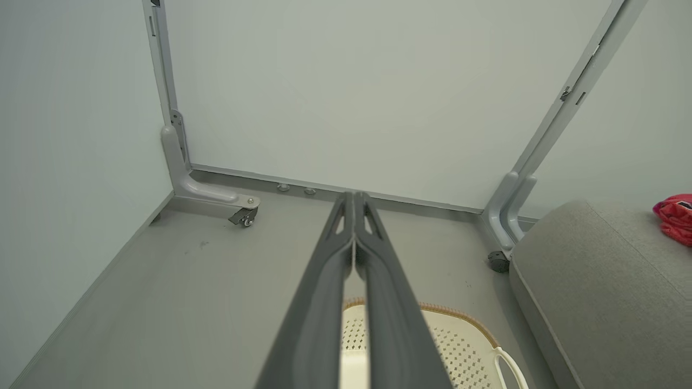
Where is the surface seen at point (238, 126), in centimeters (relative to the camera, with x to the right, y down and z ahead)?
(-28.3, -15.8, 69.5)

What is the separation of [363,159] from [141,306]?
0.609 m

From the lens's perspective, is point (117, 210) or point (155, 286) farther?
point (155, 286)

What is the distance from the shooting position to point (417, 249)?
77.4 centimetres

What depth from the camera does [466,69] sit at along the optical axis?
62.1 cm

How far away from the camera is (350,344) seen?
0.470 meters

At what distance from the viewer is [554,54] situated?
602mm

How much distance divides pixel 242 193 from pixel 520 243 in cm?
79.3

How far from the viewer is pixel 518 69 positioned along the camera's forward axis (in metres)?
0.623

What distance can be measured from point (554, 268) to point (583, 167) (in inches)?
17.67

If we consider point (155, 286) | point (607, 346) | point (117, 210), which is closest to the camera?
point (607, 346)

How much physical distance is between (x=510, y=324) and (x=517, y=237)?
0.934 feet

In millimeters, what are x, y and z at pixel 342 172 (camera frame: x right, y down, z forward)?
(-10, -43, 785)

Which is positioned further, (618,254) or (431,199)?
(431,199)

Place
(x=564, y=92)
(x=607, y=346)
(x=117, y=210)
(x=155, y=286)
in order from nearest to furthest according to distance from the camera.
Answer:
(x=607, y=346), (x=117, y=210), (x=155, y=286), (x=564, y=92)

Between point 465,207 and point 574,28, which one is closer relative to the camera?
point 574,28

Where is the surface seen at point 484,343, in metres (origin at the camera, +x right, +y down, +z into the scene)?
(0.234, 0.267, 0.440)

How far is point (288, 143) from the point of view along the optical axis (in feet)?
2.389

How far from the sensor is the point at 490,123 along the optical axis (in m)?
0.701

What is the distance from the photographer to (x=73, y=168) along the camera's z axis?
0.365 meters

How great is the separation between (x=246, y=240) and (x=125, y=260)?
26.5 cm

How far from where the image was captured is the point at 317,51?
59.4 centimetres

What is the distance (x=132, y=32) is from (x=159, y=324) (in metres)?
0.528
